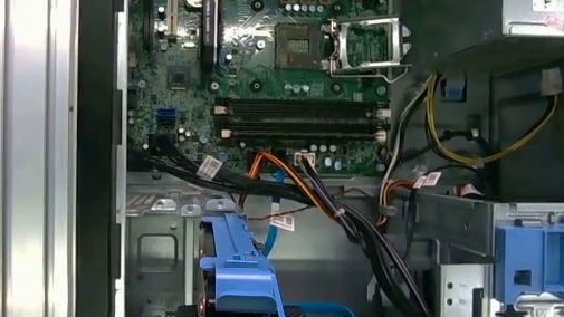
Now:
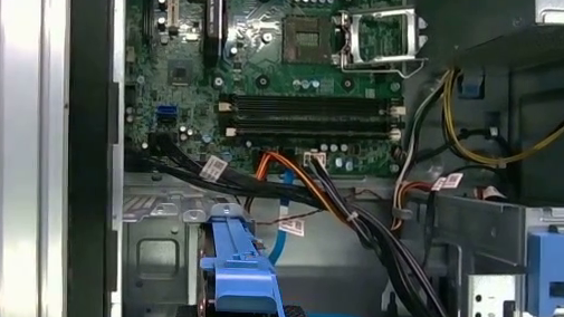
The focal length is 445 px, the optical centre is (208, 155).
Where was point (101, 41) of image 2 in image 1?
[105, 52]
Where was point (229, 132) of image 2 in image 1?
[224, 133]
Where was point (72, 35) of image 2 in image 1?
[79, 46]
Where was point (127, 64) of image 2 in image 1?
[129, 69]
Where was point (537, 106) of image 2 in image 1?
[515, 109]
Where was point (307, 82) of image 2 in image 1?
[298, 86]
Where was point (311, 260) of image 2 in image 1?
[301, 254]
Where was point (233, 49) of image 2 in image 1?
[229, 56]
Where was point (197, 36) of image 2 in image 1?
[194, 43]
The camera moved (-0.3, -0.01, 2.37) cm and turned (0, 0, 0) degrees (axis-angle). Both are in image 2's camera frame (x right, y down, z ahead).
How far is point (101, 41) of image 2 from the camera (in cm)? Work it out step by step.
In image 1: (105, 52)
Lens distortion: small
With the camera's turn undone = (105, 52) rotated by (0, 0, 0) degrees = (105, 52)
Disparity in y = 52 − 41 = 11 px
Pixels from centre = 52 − 155 = -103 px
Depth = (focal length × move down − pixels from centre × move ahead) / disparity = (445 × (-0.01) − (-103) × 2.37) / 11 = (-4.45 − (-244.11)) / 11 = 239.66 / 11 = 21.8 cm
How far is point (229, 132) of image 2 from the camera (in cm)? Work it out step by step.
In image 1: (224, 133)
Lens distortion: small
With the camera's turn undone = (224, 133) rotated by (0, 0, 0) degrees = (224, 133)
Disparity in x = 224 − 229 = -5 px, too small to triangulate
Depth by eye ≈ 36.1 cm
